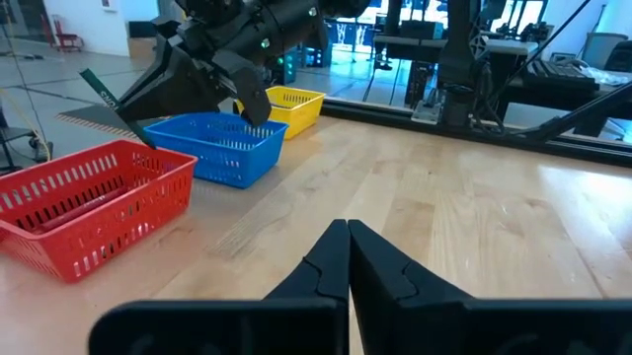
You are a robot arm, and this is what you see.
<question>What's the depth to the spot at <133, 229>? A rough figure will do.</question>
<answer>about 276 mm</answer>
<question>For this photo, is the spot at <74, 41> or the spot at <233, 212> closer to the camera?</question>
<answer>the spot at <233, 212></answer>
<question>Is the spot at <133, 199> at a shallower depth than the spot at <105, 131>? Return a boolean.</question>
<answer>true</answer>
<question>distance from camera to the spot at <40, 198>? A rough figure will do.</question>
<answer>about 288 mm</answer>
